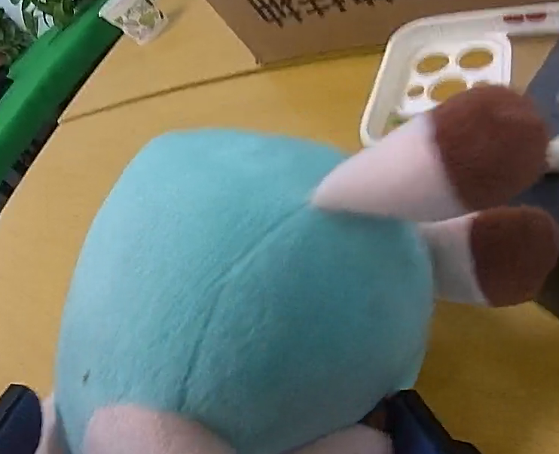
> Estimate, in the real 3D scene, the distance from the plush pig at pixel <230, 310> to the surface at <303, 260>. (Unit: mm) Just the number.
16
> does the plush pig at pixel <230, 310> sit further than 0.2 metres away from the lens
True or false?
False
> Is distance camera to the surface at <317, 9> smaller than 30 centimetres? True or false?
True
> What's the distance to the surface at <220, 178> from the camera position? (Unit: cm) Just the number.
9.4
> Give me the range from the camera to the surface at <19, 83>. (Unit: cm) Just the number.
117.3
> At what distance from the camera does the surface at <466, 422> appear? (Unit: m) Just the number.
0.141
